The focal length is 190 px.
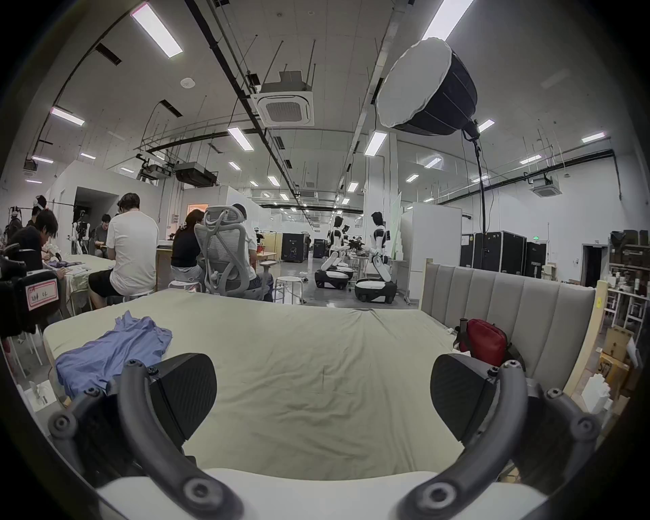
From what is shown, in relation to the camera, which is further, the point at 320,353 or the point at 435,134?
the point at 435,134

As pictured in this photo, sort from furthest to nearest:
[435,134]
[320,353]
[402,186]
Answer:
[402,186] > [435,134] > [320,353]

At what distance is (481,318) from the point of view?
657 mm

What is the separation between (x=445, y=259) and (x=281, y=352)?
10.787ft

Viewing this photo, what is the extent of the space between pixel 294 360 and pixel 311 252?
7169 mm

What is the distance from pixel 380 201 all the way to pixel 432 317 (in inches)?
214.83

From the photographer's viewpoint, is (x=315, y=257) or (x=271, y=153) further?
(x=315, y=257)

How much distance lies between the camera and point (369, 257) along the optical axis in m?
3.437

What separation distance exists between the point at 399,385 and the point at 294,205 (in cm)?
805.9

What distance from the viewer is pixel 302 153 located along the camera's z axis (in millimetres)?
6703

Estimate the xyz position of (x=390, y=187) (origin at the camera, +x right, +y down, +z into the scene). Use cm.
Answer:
(215.4, -239.5, 580.7)

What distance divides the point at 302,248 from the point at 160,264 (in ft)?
18.720

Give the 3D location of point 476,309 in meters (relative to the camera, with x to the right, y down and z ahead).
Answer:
(0.705, 0.230, 0.698)

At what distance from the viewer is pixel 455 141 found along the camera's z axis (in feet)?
15.522

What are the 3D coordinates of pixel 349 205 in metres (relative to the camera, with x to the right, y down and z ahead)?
(1.019, -2.302, 7.804)

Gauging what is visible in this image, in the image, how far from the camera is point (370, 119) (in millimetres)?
4729

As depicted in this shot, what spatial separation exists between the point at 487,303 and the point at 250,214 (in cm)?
792.2

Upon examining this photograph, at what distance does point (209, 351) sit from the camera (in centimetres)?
56.7

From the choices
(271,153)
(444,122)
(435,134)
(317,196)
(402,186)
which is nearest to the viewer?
(444,122)

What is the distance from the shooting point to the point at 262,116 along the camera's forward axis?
278.0 centimetres

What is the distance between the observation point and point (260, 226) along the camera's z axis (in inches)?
296.84

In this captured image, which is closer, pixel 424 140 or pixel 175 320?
pixel 175 320

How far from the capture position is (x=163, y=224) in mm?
5567
